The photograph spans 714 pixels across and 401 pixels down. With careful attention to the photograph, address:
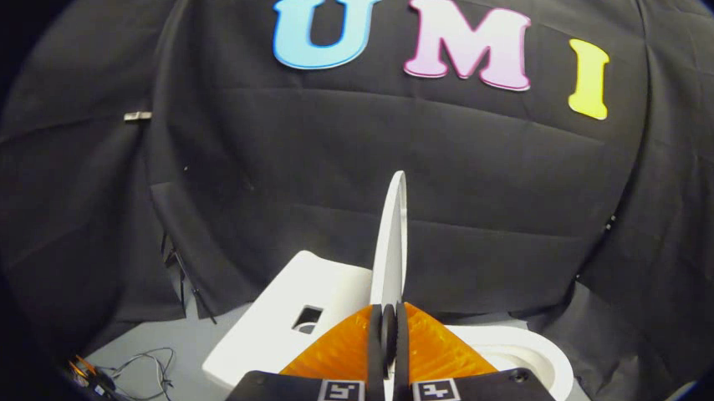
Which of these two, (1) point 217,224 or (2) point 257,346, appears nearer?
(2) point 257,346

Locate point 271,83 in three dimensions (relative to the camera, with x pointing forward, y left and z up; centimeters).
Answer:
(77.0, 29.2, 42.8)

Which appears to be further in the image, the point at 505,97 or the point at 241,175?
the point at 241,175

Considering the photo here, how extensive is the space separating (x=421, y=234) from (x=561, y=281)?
2.238 ft

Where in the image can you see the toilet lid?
(392, 238)

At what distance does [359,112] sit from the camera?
75.8cm

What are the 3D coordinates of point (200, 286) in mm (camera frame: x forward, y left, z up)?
(1181, 850, -524)

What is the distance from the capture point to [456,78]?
25.75 inches

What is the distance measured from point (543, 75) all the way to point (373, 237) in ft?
2.75

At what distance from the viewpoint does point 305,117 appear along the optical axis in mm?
797

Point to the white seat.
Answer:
[526,356]

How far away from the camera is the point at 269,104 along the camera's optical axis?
80.0 cm

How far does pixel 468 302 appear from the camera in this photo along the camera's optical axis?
0.96 m

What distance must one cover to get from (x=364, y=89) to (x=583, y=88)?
71.3 centimetres

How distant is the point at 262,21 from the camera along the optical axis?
678 mm

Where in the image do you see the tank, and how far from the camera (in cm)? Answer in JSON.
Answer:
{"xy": [283, 314], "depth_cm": 41.7}

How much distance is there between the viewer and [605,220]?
0.69m

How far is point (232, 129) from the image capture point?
33.92 inches

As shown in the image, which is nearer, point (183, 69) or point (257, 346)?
point (257, 346)

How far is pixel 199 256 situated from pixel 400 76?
1269mm
